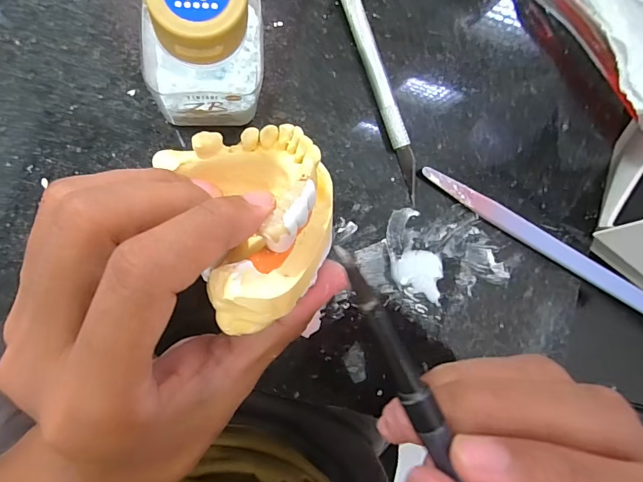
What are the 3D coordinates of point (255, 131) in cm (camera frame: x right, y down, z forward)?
(-2.4, -3.8, 13.7)

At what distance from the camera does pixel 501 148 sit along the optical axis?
0.672ft

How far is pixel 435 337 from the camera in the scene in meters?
0.199

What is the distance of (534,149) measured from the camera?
0.209 m

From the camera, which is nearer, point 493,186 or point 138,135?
point 138,135

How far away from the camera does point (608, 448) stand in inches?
4.21

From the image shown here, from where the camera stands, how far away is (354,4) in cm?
18.1

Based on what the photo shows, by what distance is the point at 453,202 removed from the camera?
200 mm

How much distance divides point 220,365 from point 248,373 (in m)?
0.011

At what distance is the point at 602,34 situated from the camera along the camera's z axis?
19.9cm

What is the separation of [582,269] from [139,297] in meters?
0.204

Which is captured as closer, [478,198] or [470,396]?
[470,396]

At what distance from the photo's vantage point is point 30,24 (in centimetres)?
15.5

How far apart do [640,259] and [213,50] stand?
0.213 meters

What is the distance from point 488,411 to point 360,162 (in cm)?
11.4

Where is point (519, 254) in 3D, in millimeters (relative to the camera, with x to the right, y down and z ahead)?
(92, 5, 208)

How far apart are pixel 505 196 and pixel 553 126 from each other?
0.141ft

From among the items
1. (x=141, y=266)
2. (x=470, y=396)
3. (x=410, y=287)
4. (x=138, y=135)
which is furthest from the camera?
(x=410, y=287)

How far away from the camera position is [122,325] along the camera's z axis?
0.295 feet

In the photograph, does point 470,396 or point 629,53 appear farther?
point 629,53

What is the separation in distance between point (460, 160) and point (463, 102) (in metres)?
0.028

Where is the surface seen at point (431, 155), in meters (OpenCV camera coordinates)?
(0.051, -0.041, 0.198)

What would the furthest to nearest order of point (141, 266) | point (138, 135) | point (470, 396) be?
point (138, 135) → point (470, 396) → point (141, 266)
